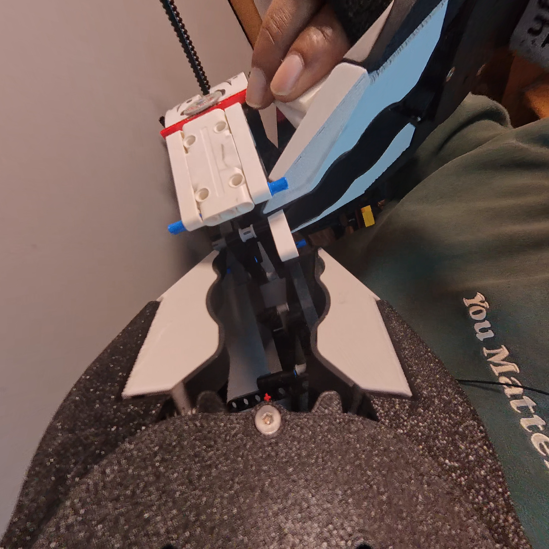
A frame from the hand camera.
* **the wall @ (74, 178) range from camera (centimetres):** 10.7
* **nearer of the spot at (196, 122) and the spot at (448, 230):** spot at (196, 122)
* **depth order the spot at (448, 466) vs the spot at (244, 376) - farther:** spot at (244, 376)
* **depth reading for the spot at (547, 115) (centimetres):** 279.5
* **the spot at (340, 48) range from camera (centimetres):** 9.2
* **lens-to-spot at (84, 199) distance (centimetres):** 10.8
